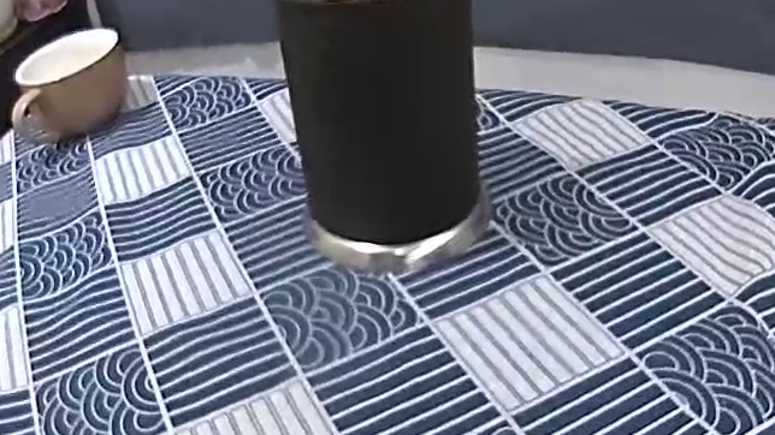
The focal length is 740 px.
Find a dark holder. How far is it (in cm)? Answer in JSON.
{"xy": [382, 70], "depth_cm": 35.6}
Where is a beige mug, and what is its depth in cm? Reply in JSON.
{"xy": [74, 81], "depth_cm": 53.5}
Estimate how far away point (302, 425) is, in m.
0.351
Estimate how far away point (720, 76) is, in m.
0.585
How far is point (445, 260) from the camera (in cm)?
43.8
